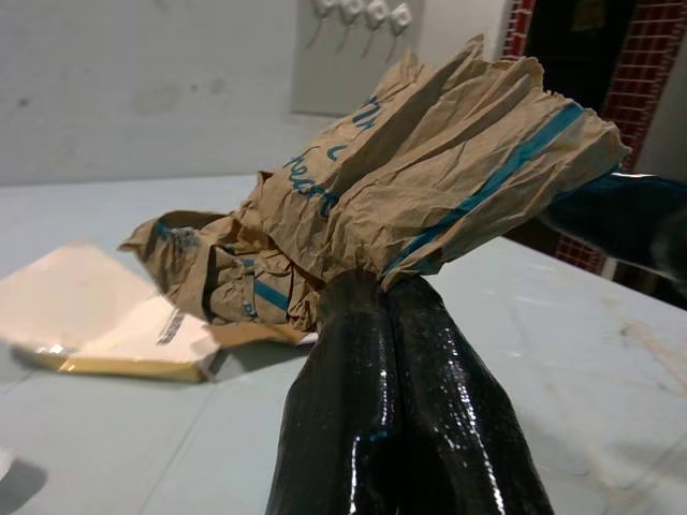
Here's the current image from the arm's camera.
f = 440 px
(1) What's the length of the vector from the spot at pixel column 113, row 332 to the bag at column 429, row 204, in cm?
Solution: ~26.6 cm
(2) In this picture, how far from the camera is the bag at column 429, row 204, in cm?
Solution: ~10.0 cm
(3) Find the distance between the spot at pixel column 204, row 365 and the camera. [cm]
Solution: ~26.6 cm
